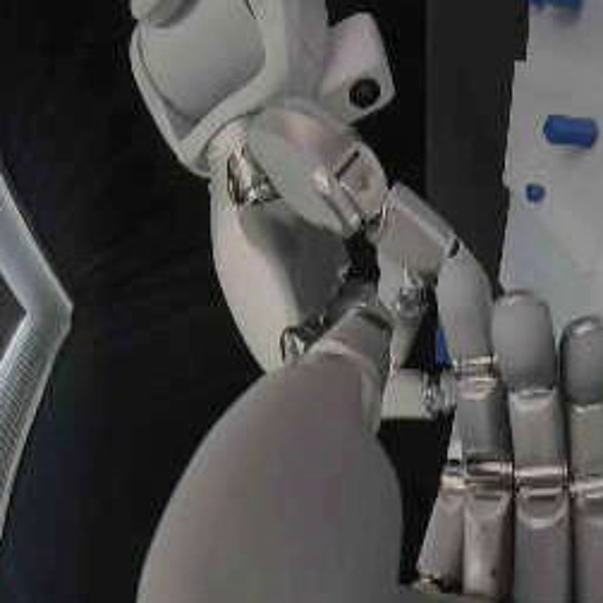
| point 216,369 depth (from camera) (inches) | 39.6 |
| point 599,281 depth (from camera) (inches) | 6.8 |
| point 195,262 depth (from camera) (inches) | 56.5 |
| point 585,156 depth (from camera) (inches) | 6.3 |
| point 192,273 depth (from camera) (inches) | 54.5 |
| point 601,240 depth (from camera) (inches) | 6.3 |
